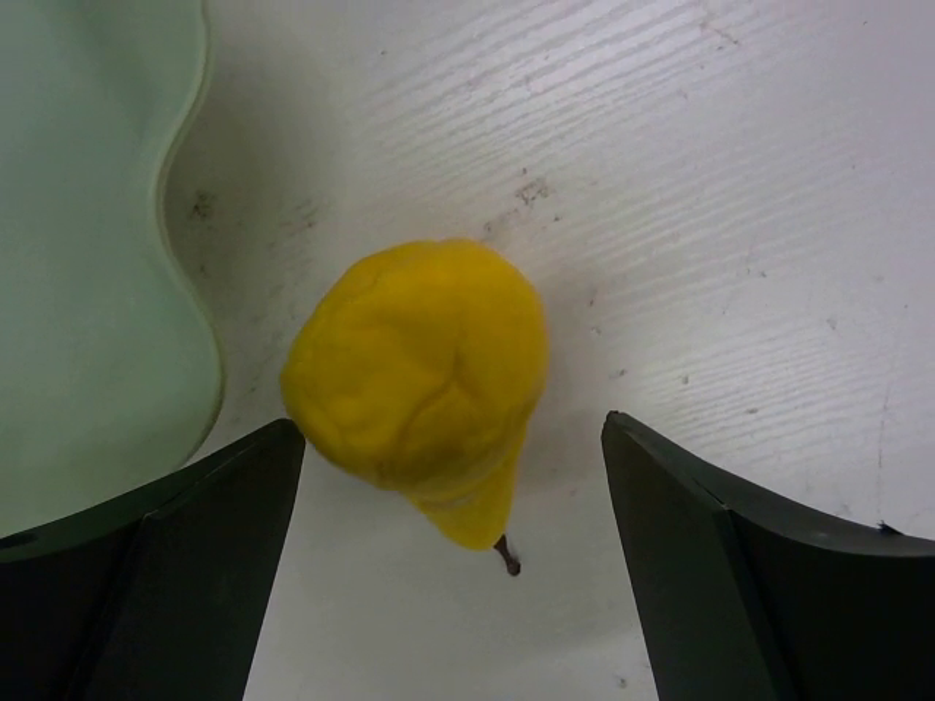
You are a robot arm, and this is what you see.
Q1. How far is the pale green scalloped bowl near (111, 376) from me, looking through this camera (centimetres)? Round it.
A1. Around 17 cm

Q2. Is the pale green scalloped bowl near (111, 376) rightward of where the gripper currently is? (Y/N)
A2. N

